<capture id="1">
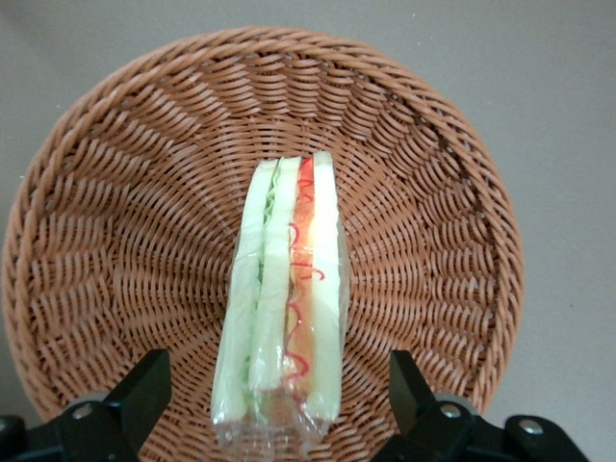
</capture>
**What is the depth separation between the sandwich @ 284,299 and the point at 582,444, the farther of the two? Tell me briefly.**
I'd say 14.3 centimeters.

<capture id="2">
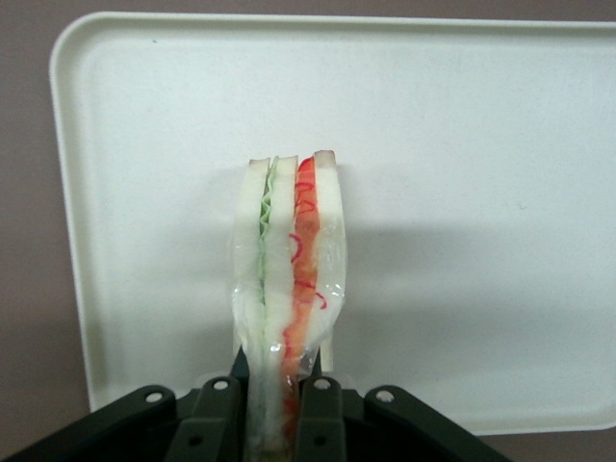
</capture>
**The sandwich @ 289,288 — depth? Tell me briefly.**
About 14.3 centimeters.

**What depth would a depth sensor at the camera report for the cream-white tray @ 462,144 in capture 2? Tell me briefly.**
23.6 centimeters.

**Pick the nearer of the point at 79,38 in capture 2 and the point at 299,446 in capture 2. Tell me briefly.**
Going with the point at 299,446 in capture 2.

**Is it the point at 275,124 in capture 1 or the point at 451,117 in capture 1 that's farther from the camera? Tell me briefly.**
The farther one is the point at 275,124 in capture 1.

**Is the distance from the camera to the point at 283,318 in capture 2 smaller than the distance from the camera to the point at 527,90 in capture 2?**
Yes

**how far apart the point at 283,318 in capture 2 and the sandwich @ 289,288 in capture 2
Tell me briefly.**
Somewhere around 1.2 centimeters.

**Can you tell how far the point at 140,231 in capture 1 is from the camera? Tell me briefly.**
24.6 centimeters, roughly.

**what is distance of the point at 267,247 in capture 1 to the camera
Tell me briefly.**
Depth: 16.8 centimeters.

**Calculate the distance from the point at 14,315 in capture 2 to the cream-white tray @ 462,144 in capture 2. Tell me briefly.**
Close to 30.7 centimeters.

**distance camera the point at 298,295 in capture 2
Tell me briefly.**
That's 14.2 centimeters.

